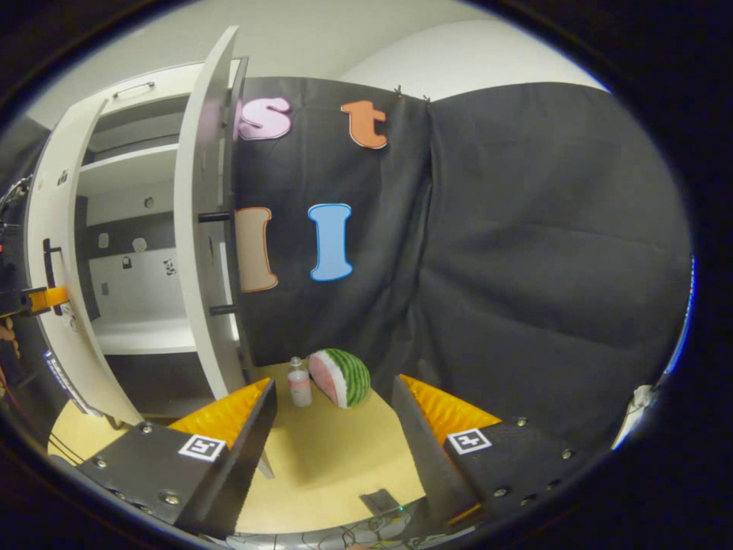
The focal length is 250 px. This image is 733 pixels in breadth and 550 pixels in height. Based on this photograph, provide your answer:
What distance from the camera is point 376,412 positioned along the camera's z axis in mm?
644

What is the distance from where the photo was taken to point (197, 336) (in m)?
0.170

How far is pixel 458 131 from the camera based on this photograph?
71.0 cm

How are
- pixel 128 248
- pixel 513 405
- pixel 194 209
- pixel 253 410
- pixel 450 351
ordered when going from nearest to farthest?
pixel 253 410
pixel 194 209
pixel 128 248
pixel 513 405
pixel 450 351

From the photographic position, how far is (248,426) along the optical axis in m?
0.079

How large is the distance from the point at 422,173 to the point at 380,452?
1.041 metres

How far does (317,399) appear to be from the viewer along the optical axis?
0.686 metres

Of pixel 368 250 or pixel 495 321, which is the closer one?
pixel 495 321

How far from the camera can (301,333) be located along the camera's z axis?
82.5 cm

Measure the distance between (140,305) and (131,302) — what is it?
3.1 cm

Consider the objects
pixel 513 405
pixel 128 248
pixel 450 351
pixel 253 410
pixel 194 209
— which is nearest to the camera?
pixel 253 410

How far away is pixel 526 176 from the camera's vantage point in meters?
0.554

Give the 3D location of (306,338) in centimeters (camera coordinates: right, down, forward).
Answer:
(-21.1, 25.8, 83.7)

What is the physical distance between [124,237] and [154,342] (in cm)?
36.2

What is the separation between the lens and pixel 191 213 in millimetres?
152

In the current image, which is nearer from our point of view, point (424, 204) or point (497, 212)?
point (497, 212)

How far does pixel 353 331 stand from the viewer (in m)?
0.927

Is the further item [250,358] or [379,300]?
[379,300]

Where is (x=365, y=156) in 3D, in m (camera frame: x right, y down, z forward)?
(0.010, -0.477, 0.783)

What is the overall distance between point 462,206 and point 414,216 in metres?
0.197

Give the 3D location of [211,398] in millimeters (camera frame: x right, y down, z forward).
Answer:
(-422, 400, 510)

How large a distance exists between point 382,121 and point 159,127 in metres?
0.759

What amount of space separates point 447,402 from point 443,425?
0.022 meters
